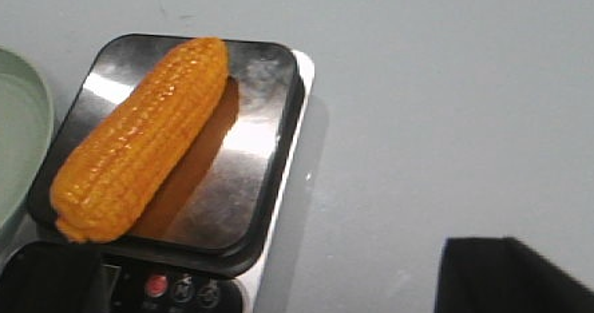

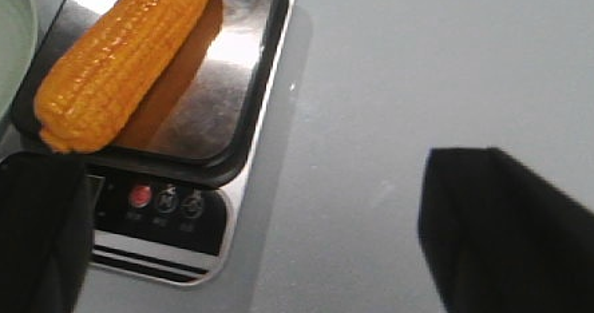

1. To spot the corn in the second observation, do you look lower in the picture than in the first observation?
no
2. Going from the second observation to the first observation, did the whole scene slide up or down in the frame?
down
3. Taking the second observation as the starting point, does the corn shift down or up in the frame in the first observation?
down
